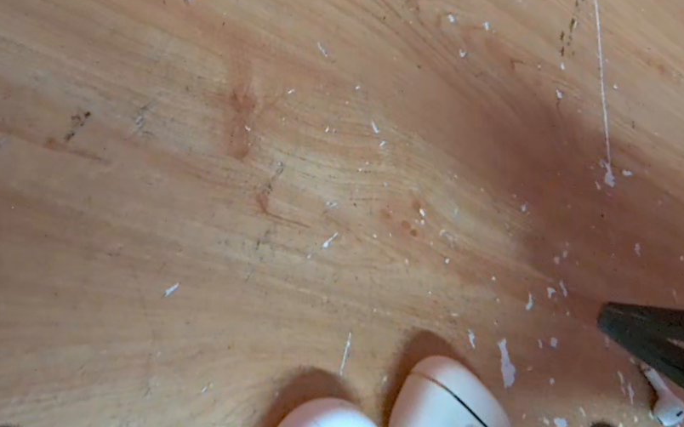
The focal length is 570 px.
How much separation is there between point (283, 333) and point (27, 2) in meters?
0.139

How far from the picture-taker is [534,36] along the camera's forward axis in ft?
1.093

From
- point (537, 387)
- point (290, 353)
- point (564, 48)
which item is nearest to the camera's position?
point (290, 353)

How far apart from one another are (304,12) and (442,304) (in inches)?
5.32

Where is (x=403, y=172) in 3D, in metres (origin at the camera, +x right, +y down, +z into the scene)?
(0.027, -0.019, 0.261)

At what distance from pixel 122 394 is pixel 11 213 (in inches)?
2.45

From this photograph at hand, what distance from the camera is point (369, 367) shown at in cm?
24.0

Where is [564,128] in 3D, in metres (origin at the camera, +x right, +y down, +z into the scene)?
(0.127, -0.048, 0.338)

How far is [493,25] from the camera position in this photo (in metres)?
0.312

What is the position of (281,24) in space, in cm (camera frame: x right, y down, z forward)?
(-2.6, -7.4, 22.9)

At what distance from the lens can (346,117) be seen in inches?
9.65

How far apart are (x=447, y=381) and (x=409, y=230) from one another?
6.0 cm

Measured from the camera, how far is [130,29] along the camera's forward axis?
191 millimetres

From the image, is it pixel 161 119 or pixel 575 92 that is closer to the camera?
pixel 161 119

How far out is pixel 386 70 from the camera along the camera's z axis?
0.261m

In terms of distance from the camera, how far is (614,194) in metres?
0.360

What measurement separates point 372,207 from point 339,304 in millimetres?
42

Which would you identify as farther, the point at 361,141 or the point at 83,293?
the point at 361,141

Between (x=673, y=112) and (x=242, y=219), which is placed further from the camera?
(x=673, y=112)

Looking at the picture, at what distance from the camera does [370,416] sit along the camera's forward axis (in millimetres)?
238

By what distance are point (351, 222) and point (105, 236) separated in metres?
0.100

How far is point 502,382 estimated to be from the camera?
284 mm

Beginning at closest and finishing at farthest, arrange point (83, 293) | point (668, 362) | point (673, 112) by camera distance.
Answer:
point (83, 293), point (668, 362), point (673, 112)
